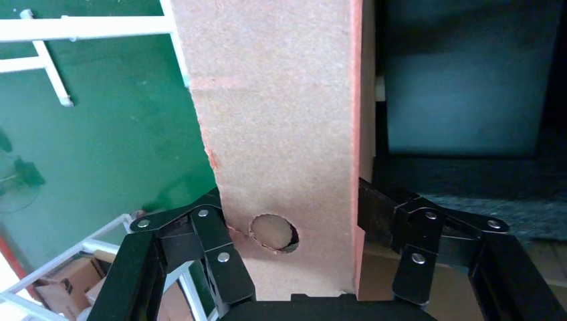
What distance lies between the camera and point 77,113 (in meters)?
1.443

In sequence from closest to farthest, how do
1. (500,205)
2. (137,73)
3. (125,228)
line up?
(500,205) < (137,73) < (125,228)

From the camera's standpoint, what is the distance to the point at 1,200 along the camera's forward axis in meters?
2.217

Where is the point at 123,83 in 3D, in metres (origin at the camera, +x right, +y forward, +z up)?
(-0.690, 1.239, 0.344)

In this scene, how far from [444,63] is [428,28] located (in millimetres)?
45

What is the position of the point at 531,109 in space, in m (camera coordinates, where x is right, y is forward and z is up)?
(0.285, 0.331, 0.063)

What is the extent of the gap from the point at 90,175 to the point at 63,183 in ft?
1.055

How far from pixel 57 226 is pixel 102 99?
1355mm

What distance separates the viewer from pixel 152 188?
1.534m

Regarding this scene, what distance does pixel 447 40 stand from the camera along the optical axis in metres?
0.334

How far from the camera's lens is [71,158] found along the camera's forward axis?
166.3 centimetres

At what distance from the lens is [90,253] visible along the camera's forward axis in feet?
4.437

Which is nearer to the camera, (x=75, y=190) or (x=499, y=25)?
(x=499, y=25)

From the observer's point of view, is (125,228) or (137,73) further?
(125,228)

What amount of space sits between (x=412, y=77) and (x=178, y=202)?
1.405 metres

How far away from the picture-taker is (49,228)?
2155mm

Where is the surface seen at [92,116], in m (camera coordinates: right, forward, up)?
(-0.938, 1.413, 0.235)

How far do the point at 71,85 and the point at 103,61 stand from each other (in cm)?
28.9

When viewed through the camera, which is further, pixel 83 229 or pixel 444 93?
pixel 83 229

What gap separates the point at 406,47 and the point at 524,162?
0.628ft

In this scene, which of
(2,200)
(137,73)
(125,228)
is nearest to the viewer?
(137,73)

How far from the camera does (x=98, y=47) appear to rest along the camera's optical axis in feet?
3.899

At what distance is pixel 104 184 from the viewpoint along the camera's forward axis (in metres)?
1.666
